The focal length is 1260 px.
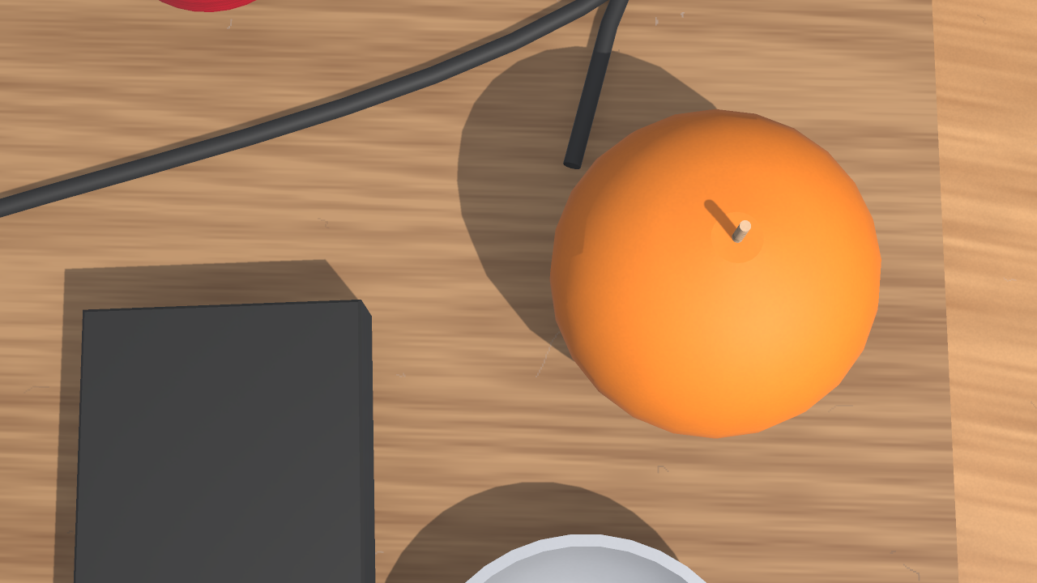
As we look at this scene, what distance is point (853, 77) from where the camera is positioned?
1.212 feet

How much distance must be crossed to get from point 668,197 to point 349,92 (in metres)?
0.123

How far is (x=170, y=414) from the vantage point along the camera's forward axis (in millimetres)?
324

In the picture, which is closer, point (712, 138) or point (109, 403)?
point (712, 138)

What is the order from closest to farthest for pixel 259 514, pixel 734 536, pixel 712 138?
1. pixel 712 138
2. pixel 259 514
3. pixel 734 536

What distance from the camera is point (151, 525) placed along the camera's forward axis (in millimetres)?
319

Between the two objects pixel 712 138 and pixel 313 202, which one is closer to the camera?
pixel 712 138

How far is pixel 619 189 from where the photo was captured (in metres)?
0.294

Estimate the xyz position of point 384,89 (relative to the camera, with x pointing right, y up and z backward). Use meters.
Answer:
(-0.039, 0.058, -0.363)

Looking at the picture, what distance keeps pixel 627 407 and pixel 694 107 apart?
0.342ft

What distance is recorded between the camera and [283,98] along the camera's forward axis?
0.369 metres

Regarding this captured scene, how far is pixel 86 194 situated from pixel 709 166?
184mm

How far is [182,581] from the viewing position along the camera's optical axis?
316 millimetres

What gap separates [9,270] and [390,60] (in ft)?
0.409

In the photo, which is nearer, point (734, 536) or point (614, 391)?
point (614, 391)

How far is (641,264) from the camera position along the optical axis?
28.5cm

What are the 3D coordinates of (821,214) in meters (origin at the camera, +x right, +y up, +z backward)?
(0.069, 0.018, -0.287)

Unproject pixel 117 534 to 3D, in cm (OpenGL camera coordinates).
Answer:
(-10.1, -6.2, -31.8)

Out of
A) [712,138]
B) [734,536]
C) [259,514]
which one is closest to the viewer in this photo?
[712,138]

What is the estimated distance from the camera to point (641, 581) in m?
0.329

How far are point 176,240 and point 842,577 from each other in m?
0.208

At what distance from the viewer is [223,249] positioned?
0.359 m
